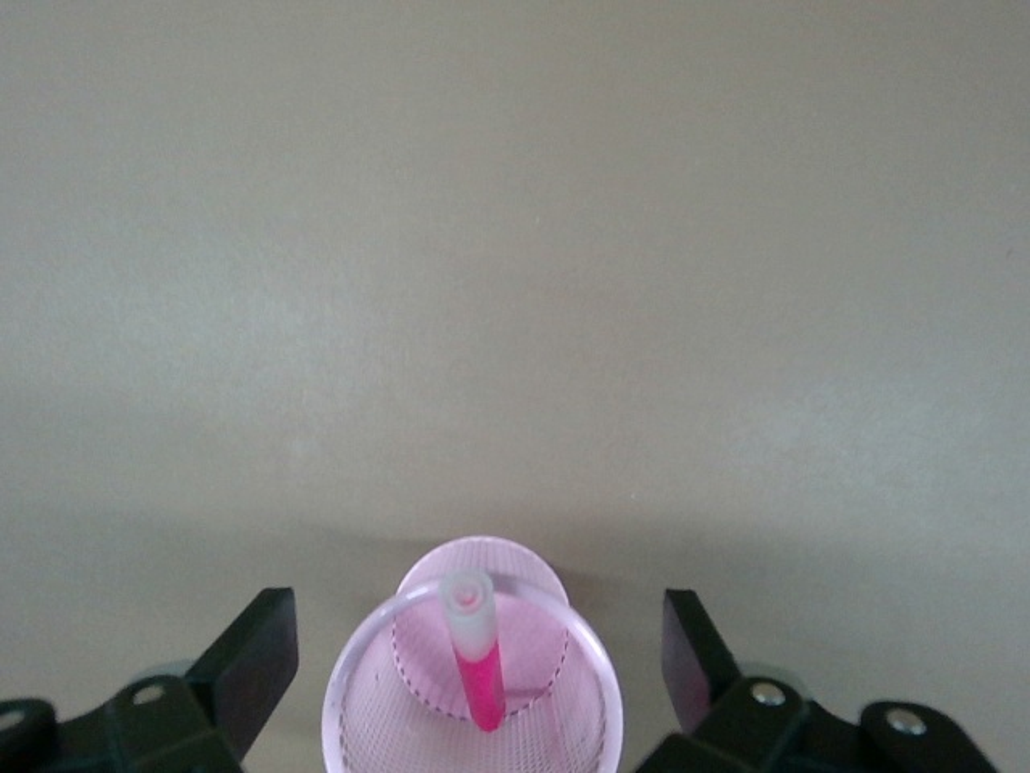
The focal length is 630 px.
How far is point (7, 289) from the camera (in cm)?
28.6
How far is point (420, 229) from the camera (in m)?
0.296
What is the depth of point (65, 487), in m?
0.280
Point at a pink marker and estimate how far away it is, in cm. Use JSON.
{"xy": [467, 591], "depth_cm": 17.5}
